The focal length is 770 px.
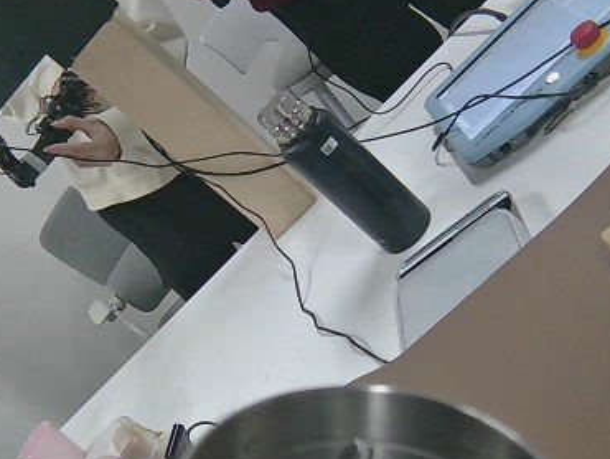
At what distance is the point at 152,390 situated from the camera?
117.9 centimetres

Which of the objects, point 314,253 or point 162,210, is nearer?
point 314,253

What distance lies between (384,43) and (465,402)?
1099mm

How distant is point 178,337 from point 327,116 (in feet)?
1.82

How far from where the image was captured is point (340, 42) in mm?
1475

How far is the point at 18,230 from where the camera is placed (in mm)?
2429

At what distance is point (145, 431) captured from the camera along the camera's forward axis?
98.9cm

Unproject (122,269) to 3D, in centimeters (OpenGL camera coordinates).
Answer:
(-53.2, -11.8, -222.1)

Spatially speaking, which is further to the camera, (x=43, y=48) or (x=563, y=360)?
(x=43, y=48)

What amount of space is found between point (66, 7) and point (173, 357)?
21.02 inches

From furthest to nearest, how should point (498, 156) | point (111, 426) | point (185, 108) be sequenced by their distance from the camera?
1. point (185, 108)
2. point (111, 426)
3. point (498, 156)

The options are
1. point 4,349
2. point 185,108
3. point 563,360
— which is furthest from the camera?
point 4,349

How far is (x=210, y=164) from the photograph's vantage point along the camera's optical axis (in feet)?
3.65

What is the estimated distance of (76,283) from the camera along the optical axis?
2526mm

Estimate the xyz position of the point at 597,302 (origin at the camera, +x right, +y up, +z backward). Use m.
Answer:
(0.176, -0.044, -0.466)

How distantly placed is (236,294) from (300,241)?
0.454ft

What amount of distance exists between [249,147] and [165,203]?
0.52 metres

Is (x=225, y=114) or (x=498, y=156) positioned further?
(x=225, y=114)

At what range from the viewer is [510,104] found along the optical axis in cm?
84.4

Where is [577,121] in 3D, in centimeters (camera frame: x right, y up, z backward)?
(27.6, 10.9, -79.6)

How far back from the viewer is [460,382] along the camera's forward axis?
1.671 feet

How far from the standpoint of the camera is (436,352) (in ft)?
1.80

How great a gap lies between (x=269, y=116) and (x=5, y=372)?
2.12m
